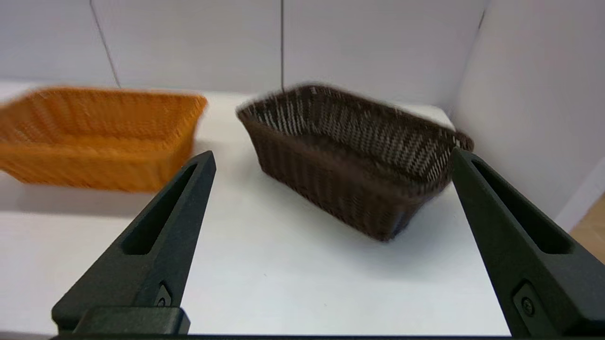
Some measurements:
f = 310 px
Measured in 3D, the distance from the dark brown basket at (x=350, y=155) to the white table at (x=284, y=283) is 25.5 cm.
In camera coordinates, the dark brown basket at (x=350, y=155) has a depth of 50.1 cm.
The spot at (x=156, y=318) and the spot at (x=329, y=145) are 47.6 cm apart.
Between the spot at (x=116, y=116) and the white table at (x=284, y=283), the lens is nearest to the white table at (x=284, y=283).
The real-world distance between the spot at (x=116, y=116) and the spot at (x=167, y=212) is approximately 50.7 cm.
